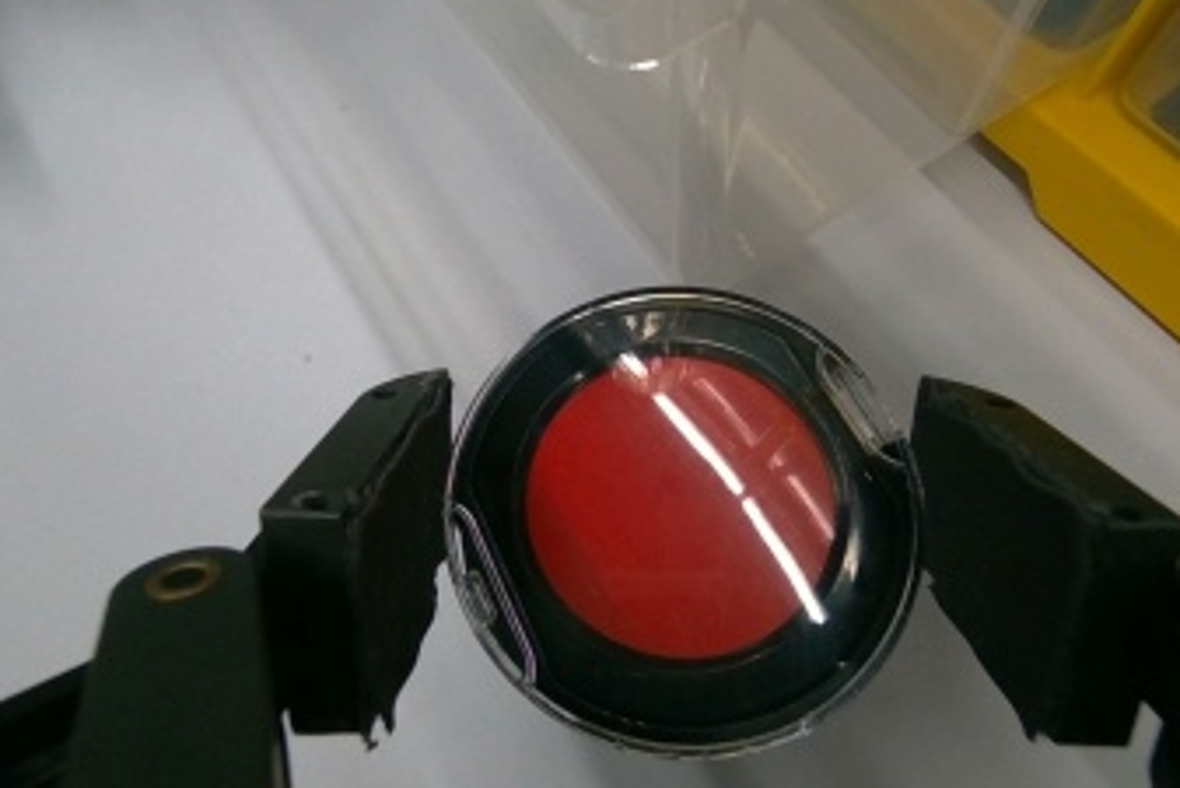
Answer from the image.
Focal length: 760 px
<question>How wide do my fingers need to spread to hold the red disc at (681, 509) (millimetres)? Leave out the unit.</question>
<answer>35</answer>
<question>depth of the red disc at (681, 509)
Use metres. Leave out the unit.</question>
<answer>0.086</answer>
